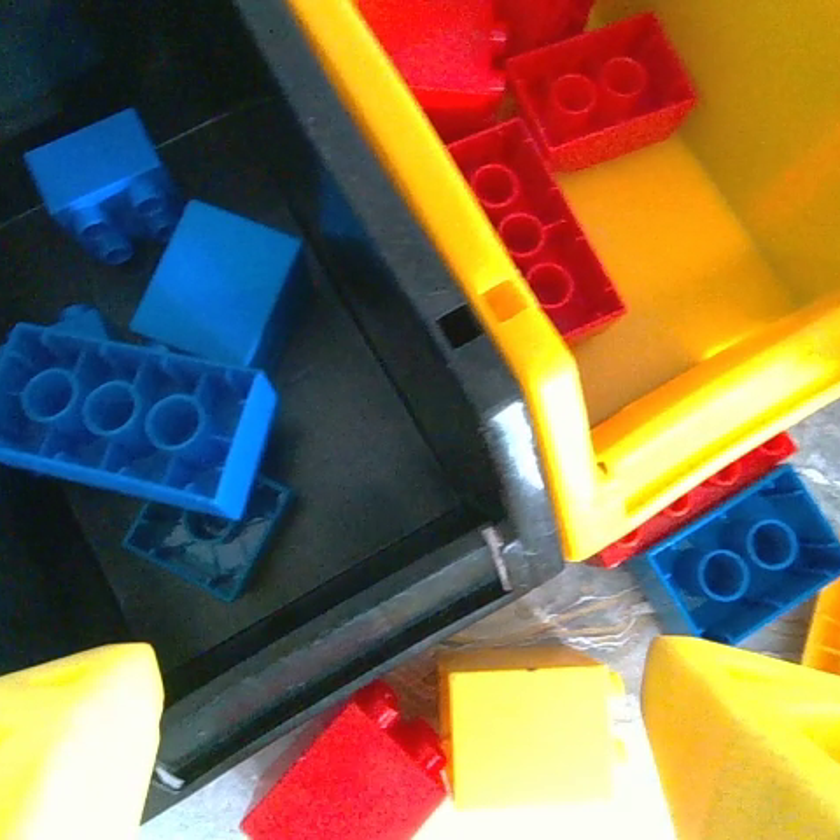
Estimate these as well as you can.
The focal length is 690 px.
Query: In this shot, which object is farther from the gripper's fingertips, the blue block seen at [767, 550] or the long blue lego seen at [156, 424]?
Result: The blue block.
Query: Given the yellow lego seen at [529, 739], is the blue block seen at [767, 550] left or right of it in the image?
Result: Right.
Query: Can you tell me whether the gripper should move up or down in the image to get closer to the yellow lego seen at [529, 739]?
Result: Down.
